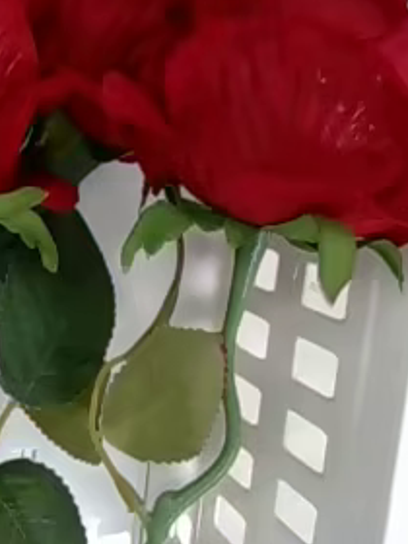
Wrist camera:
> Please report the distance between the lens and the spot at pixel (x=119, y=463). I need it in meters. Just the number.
0.296
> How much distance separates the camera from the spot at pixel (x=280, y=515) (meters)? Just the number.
0.266
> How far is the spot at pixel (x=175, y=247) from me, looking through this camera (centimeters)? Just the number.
29.0
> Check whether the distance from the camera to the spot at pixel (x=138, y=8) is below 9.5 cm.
no
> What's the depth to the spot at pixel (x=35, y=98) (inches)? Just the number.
6.3
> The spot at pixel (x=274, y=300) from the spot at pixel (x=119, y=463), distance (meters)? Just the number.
0.089
